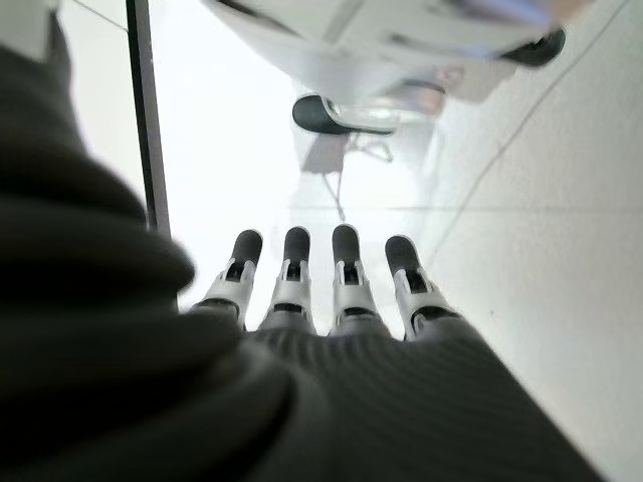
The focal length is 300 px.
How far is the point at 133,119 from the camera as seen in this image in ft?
1.534

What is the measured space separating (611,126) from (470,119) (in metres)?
0.191

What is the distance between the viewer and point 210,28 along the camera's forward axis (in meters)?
0.526

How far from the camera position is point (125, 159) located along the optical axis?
461 millimetres

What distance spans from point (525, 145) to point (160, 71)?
63.8 centimetres

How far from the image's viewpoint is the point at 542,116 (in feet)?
1.457

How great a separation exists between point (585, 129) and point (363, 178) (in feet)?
1.068

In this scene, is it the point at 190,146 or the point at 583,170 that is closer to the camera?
the point at 583,170

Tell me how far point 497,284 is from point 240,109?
54.4 cm

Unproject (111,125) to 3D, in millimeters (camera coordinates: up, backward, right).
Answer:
(170, -428, -264)

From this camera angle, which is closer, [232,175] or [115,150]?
[115,150]

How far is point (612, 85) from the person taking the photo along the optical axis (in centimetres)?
41.2

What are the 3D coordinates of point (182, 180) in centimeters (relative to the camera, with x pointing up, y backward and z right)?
(12.7, -59.8, -22.6)

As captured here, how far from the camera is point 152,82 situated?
0.500 meters

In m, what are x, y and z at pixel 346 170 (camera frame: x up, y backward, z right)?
(0.130, -0.529, 0.090)

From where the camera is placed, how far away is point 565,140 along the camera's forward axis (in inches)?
17.32

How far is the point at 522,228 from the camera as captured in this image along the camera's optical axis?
1.563ft

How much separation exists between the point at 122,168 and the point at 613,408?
0.893 metres

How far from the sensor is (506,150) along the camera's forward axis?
0.464m

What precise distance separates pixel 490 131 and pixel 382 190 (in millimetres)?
183
